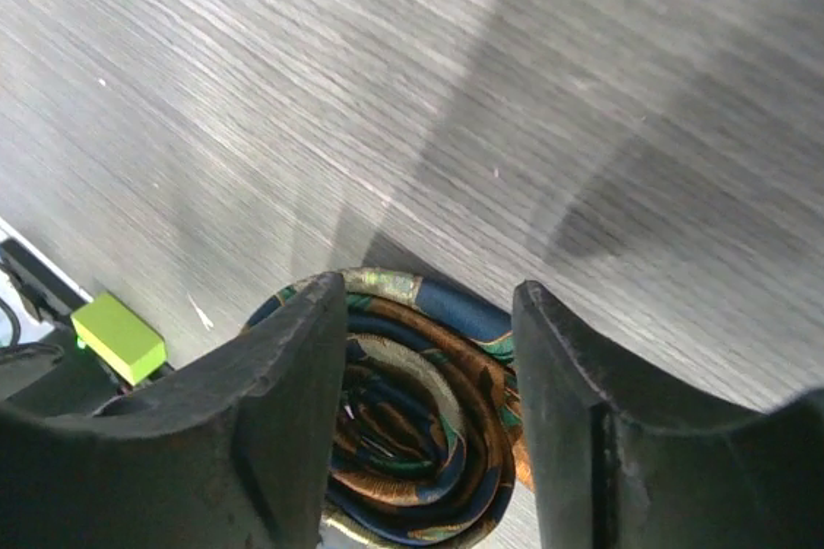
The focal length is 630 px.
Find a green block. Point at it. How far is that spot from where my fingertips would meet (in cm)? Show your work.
Where the fingertips would meet: pixel (428, 286), depth ≈ 14.9 cm
Green block: pixel (114, 332), depth ≈ 36.6 cm
Ahead = object depth - fingertip depth = 36.6 - 14.9 = 21.7 cm
Right of the fingertips ≈ -18.7 cm
Down from the fingertips ≈ 5.3 cm
Total distance = √(ahead² + right² + down²) = √(21.7² + (-18.7)² + 5.3²) = 29.1 cm
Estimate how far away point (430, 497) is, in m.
0.17
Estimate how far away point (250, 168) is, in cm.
21.1
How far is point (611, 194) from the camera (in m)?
0.14
